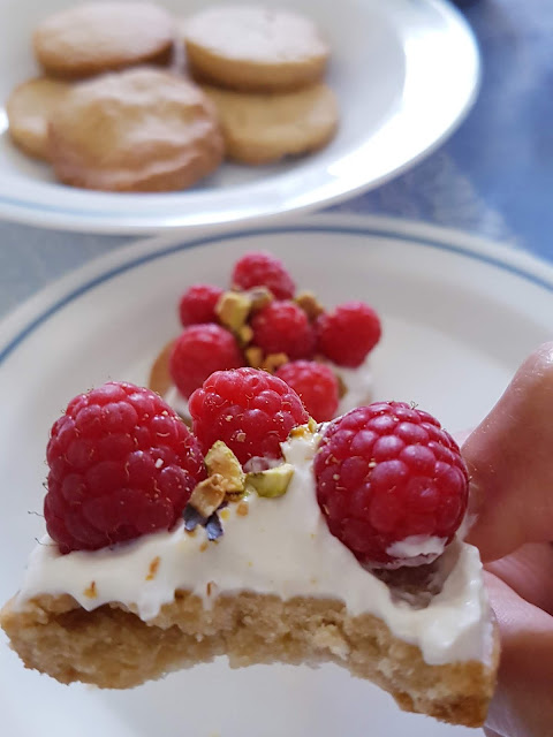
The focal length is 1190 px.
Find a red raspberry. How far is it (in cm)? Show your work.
Position in the image: (118, 468)
Edge pixels: (60, 551), (164, 402)
Span in pixels = sqrt((164 - 60)^2 + (551 - 402)^2) = 182 px
Actual span ≈ 2.2 cm
Depth = focal length * actual span / span in pixels = 1190 * 2.2 / 182 = 14.4 cm
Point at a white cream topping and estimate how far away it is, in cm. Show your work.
Position in the image: (270, 567)
Edge pixels: (38, 546), (484, 591)
Span in pixels = sqrt((484 - 38)^2 + (591 - 546)^2) = 448 px
Actual span ≈ 5.5 cm
Depth = focal length * actual span / span in pixels = 1190 * 5.5 / 448 = 14.6 cm
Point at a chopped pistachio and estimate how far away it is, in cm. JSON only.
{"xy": [225, 468], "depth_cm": 14.9}
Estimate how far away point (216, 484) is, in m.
0.148
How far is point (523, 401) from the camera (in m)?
0.175
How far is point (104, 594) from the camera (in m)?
0.146
